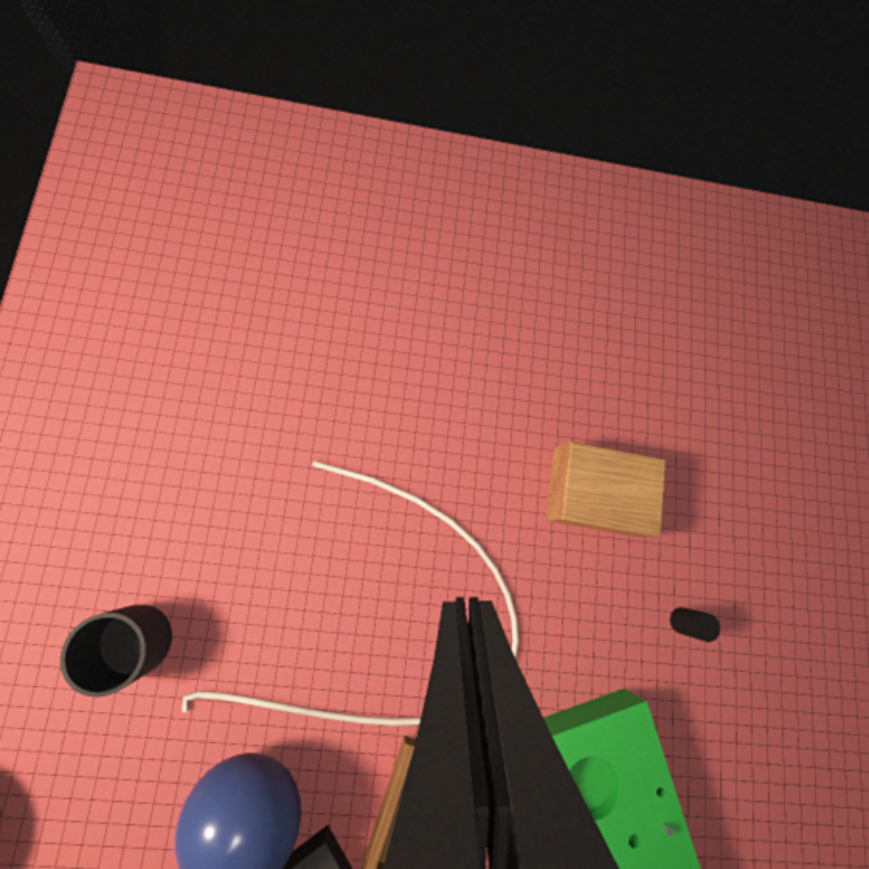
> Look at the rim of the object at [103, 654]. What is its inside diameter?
~4.0 cm.
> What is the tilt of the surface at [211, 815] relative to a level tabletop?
~36 degrees.
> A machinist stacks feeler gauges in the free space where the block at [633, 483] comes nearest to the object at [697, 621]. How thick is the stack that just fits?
~5.8 cm.
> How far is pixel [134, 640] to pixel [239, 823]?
~13.1 cm.
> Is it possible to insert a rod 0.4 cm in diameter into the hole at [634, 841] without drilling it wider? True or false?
True.
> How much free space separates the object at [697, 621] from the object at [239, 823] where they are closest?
~27.1 cm.
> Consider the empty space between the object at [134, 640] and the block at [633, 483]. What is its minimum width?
~26.5 cm.
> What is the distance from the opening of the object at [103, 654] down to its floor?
~3.8 cm.
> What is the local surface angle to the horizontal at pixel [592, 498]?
~0 degrees.
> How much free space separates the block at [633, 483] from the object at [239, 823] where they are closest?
~22.7 cm.
